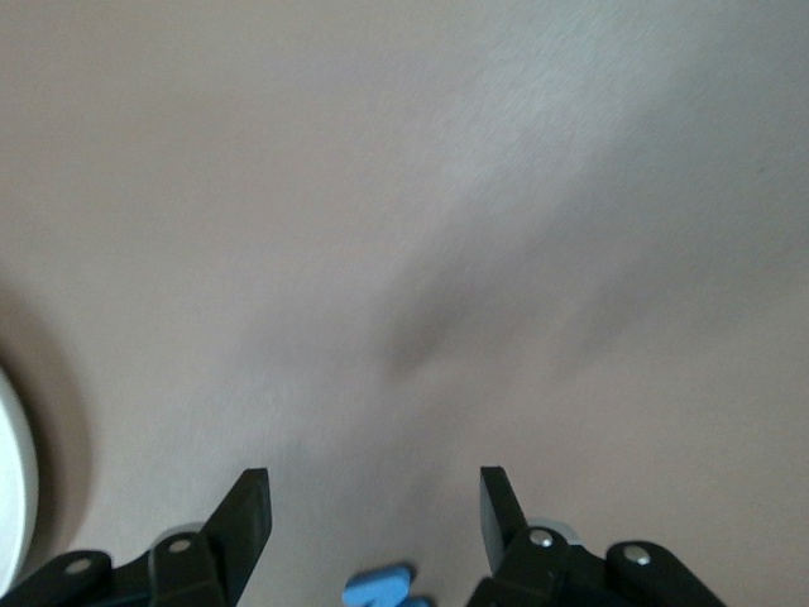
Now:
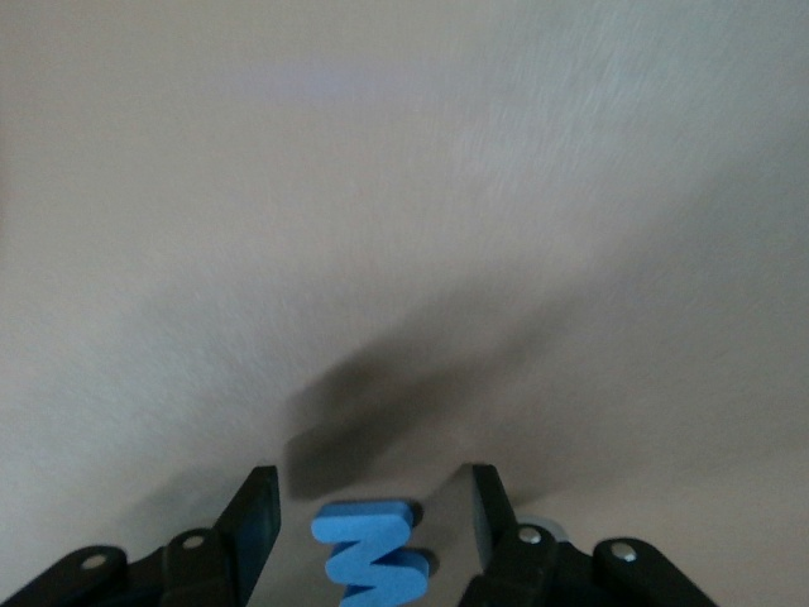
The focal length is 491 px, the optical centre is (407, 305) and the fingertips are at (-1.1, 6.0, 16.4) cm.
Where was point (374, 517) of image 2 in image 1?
[384, 581]
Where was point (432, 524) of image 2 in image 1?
[431, 576]
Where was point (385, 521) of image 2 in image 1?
[391, 583]
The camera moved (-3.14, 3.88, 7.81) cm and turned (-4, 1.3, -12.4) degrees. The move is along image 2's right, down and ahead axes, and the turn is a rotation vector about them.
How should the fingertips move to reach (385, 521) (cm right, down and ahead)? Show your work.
Same point in image 1: (391, 583)
Lens distortion: small
Corrected for the turn = (391, 583) rotated by (4, -1.3, 12.4) degrees = (327, 530)
Disparity in x = 327 - 385 = -58 px
Pixels from centre = 327 - 407 = -80 px
Depth = (focal length × move right - pixels from centre × move ahead) / disparity = (491 × (-3.14) - (-80) × 7.81) / (-58) = (-1541.74 - (-624.8)) / (-58) = -916.94 / (-58) = 15.8 cm
Right of the camera = (x - centre x) × depth / focal length = (385 - 407) × 15.8 / 491 = -0.7 cm
Down from the camera = (y - centre y) × depth / focal length = (521 - 305) × 15.8 / 491 = 7.0 cm
Offset = (right, down, depth) - fingertips = (-0.7, 7.0, 15.8) - (-1.1, 6.0, 16.4) = (0.4, 1.0, -0.6) cm
Between the fingers? yes
